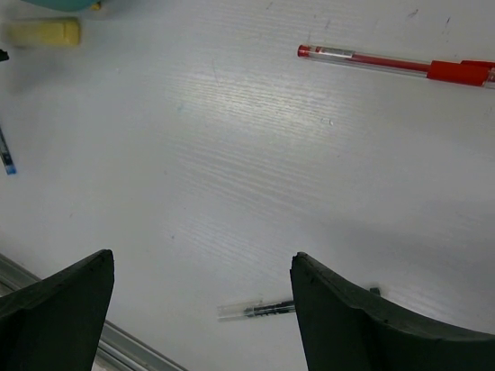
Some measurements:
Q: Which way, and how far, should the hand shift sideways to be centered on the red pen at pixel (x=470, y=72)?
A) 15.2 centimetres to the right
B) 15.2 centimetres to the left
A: A) 15.2 centimetres to the right
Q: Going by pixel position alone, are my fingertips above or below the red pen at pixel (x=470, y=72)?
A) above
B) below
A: B) below
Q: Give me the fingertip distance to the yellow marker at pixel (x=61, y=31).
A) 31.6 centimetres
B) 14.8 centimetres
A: A) 31.6 centimetres
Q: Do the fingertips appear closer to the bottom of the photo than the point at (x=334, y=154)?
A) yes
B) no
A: A) yes
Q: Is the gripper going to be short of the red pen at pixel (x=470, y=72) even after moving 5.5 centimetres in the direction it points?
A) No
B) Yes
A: B) Yes
